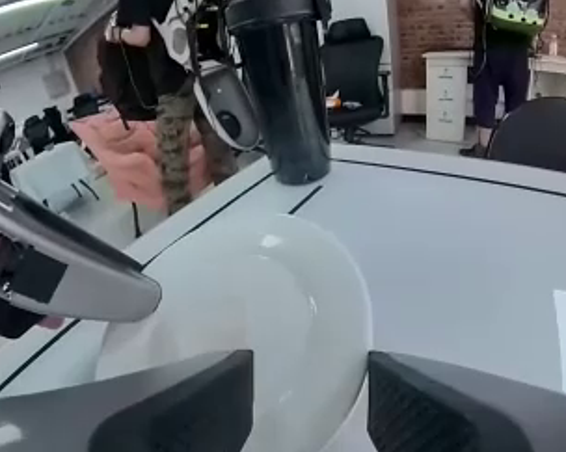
Question: How do the point at column 442, row 82 and the point at column 287, row 313 compare, which is closer to the camera?
Answer: the point at column 287, row 313

Question: What is the depth value of the point at column 224, row 194? (Unit: centimeters)
Answer: 32.3 cm

Question: How far from the camera would you say the point at column 457, row 326 is? (Unit: centimeters)
Answer: 13.4 cm

Question: Out of the point at column 427, row 17 and the point at column 170, row 60, which one is the farther away?
Answer: the point at column 427, row 17

Question: The point at column 417, row 118: more than 100 cm from the lens or not?
Answer: yep

